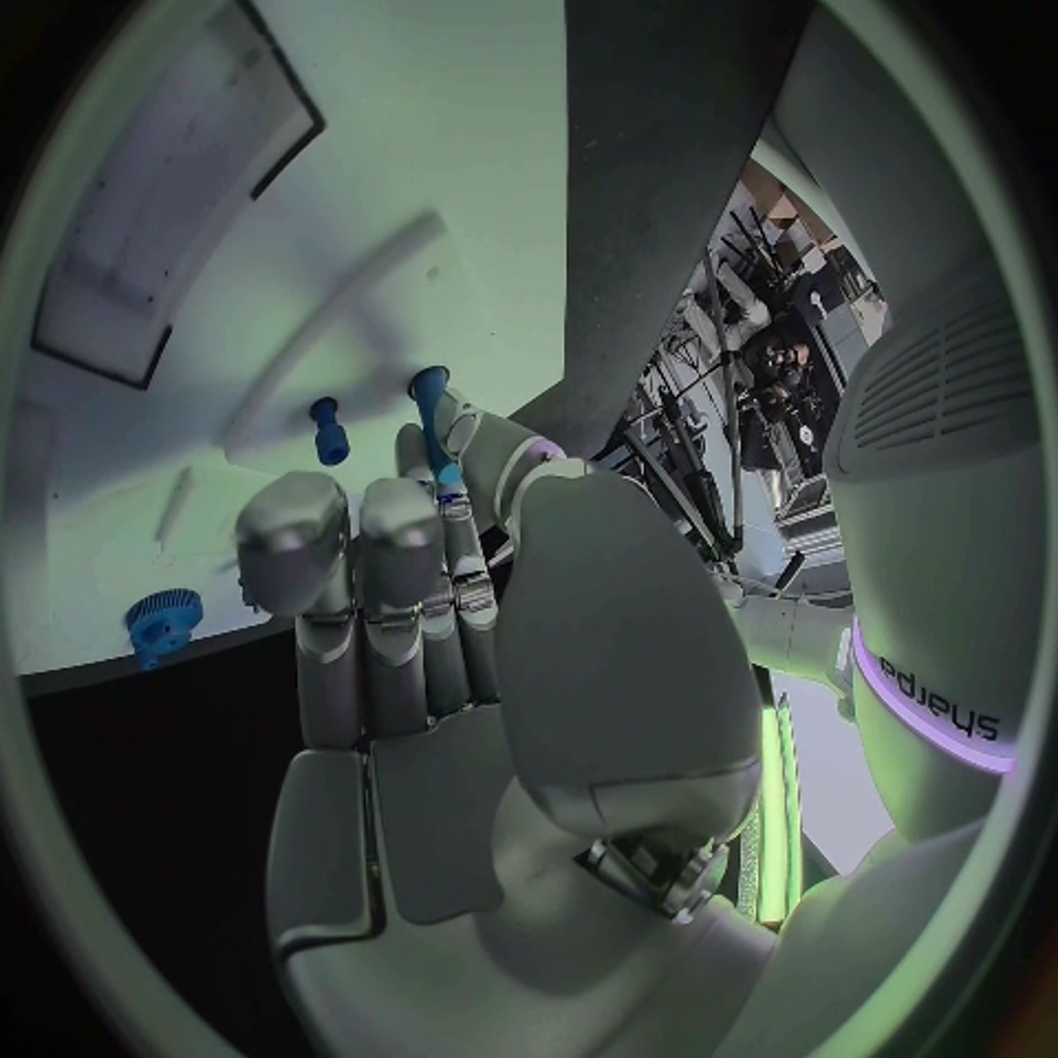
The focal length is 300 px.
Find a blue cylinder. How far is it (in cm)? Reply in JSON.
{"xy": [331, 446], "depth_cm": 9.8}
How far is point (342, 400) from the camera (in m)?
0.108
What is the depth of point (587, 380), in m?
0.265
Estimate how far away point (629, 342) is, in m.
0.239
